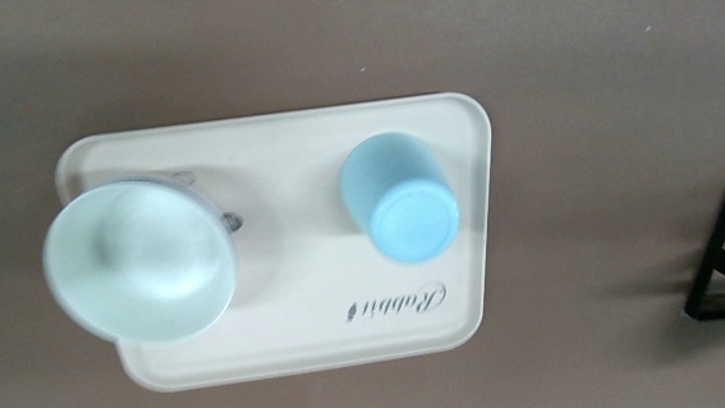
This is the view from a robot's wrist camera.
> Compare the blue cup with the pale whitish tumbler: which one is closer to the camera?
I'd say the blue cup.
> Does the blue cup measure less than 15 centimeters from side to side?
Yes
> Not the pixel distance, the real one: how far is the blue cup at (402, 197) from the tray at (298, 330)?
Around 18.3 centimeters, point to point.
